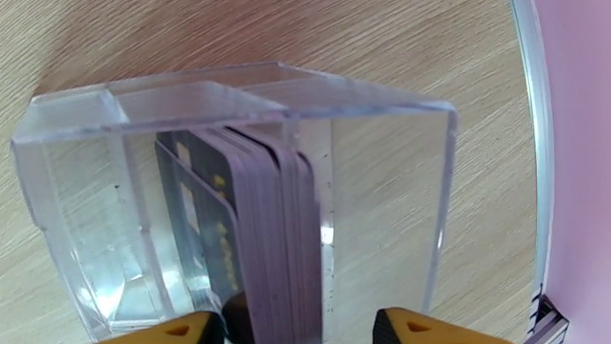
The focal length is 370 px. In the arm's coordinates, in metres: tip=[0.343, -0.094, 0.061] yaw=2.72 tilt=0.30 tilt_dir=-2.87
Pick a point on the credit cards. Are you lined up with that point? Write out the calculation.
Credit cards: at (277, 219)
Going straight down, the gripper lands at: (304, 327)
Error right in the picture ~ -0.008 m
Error up in the picture ~ 0.042 m
Picture right, in the arm's axes = (cos(yaw), sin(yaw)) = (cos(2.72), sin(2.72)) = (-0.912, 0.409)
Picture up, in the arm's axes = (-sin(yaw), cos(yaw)) = (-0.409, -0.912)
Move = error right * picture right + error up * picture up = -0.008 * (-0.912, 0.409) + 0.042 * (-0.409, -0.912) = (-0.010, -0.042) m
New position = tip + move = (0.343, -0.094) + (-0.010, -0.042) = (0.333, -0.136) m
Length of the move = sqrt((-0.010)**2 + (-0.042)**2) = 0.043 m
Lined up (within 0.02 m)? 0.043 >= 0.02, so no
